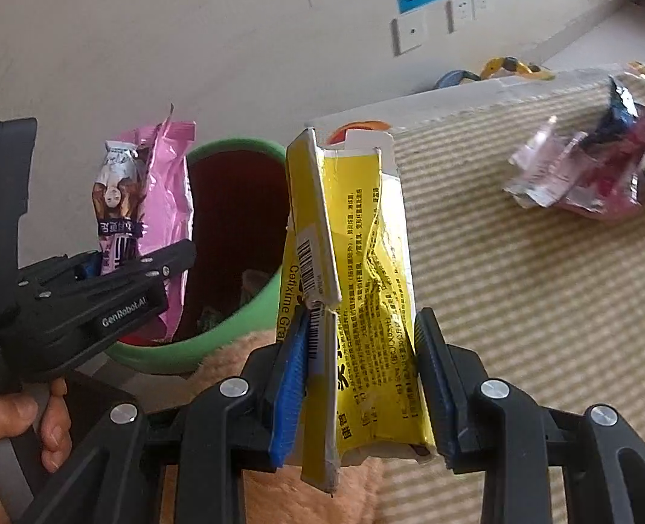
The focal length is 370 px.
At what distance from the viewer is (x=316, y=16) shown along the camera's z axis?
0.54m

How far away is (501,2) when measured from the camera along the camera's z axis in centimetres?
73.0

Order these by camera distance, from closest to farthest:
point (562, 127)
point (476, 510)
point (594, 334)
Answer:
point (476, 510) → point (594, 334) → point (562, 127)

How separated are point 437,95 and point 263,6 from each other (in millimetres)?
330

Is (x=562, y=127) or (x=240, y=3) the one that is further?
(x=240, y=3)

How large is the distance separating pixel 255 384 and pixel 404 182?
265 millimetres

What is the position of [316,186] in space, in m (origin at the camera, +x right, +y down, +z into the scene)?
(-0.002, -0.025, 0.123)

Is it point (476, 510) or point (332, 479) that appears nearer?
point (332, 479)

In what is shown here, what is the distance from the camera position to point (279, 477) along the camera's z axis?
0.15 meters

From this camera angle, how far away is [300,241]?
0.12 meters

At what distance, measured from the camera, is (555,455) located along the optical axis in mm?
61

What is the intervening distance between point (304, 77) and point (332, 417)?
2.110 ft

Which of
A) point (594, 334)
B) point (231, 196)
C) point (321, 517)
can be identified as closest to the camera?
point (321, 517)

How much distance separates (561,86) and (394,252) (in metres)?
0.39

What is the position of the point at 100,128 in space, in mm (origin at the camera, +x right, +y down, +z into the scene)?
(-343, -190, 463)

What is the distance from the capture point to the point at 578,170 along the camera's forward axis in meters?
0.24

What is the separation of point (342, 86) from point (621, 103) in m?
0.54

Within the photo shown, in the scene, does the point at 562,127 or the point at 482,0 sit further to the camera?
the point at 482,0

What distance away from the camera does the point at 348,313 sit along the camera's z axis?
10.9cm

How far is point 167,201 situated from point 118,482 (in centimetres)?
20.1

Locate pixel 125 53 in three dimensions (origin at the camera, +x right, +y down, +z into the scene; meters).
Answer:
(-0.291, -0.284, 0.412)

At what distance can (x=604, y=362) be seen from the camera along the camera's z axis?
0.19m

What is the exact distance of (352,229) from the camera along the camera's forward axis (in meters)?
0.12
